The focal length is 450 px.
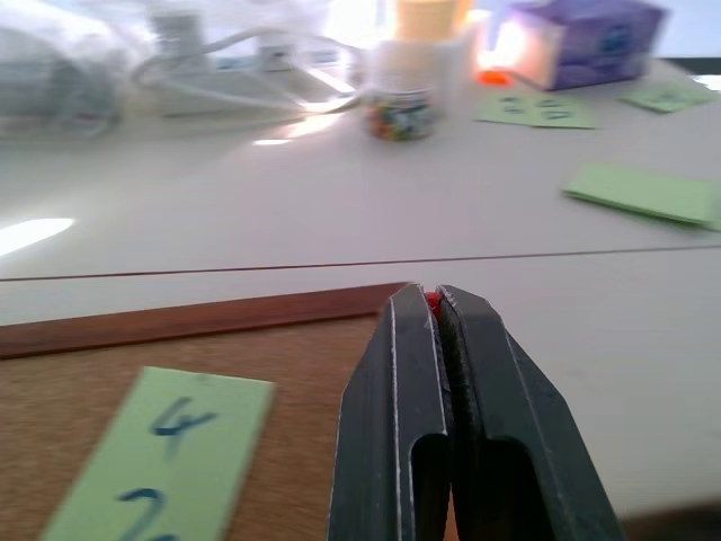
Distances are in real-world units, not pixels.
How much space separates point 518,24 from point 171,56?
0.35 m

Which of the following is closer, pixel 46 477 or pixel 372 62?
pixel 46 477

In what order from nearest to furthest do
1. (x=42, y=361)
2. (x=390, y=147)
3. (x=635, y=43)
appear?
(x=42, y=361), (x=390, y=147), (x=635, y=43)

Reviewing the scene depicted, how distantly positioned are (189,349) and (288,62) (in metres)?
0.30

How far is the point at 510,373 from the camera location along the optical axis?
6.6 cm

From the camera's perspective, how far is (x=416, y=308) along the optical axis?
0.08 m

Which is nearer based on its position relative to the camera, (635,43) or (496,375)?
(496,375)

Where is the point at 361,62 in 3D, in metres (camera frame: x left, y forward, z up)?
(-0.005, 0.398, 0.187)

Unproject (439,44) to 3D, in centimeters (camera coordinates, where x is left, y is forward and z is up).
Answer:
(-6.8, 35.3, 18.1)

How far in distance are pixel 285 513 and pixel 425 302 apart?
88mm

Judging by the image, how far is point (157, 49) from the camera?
38.2cm

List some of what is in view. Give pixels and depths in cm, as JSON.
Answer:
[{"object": "red pushpin", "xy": [430, 300], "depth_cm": 8.9}]

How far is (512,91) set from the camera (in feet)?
1.43

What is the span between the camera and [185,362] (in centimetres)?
17.6

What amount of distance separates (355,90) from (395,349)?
0.38m

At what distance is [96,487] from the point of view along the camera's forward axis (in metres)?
0.14

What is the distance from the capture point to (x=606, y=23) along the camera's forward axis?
41.9cm

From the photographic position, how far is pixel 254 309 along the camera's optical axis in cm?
19.6
